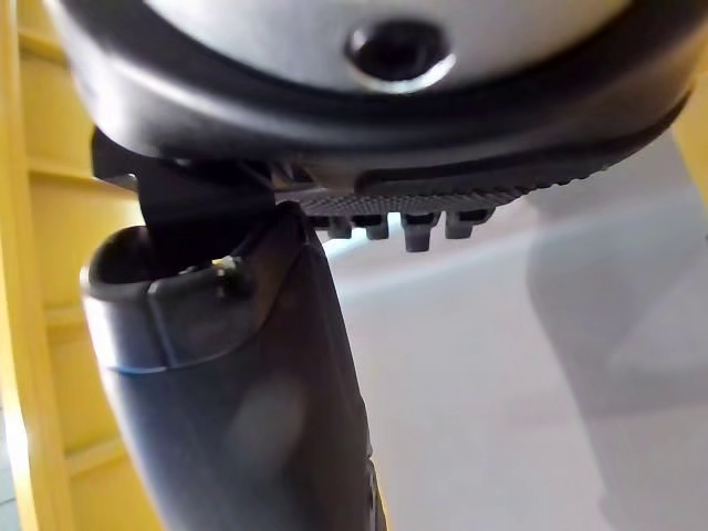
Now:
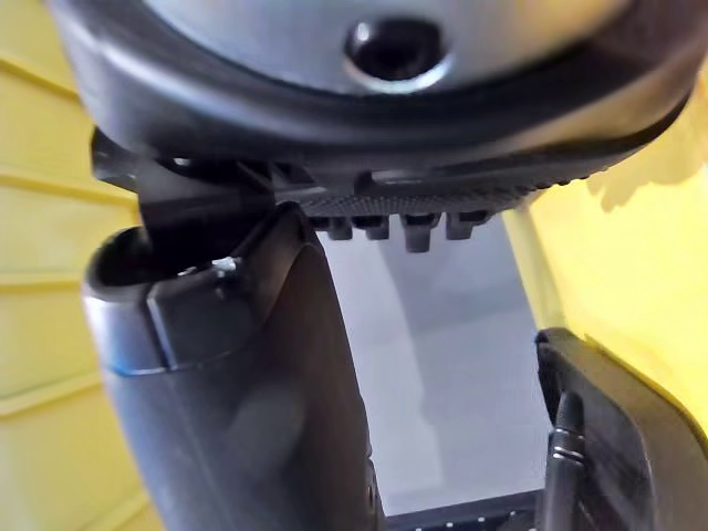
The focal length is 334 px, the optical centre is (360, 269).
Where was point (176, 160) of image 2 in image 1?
on the gripper
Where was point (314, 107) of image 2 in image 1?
moved
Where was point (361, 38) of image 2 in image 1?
moved
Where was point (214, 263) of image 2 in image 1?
on the gripper
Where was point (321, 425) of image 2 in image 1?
on the gripper
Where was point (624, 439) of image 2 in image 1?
out of view
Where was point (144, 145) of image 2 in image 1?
on the gripper
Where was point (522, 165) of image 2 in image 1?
on the gripper
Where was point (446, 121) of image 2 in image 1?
on the gripper
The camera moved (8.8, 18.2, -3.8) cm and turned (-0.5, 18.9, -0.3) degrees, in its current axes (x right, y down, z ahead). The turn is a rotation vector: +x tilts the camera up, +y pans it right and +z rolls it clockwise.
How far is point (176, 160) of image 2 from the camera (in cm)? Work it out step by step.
Match in image 1: it moves with the camera, so can't triangulate
Depth by eye ≈ 6.6 cm
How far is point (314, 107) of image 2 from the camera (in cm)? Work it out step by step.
Match in image 1: it moved, so can't triangulate
Depth by eye ≈ 5.4 cm
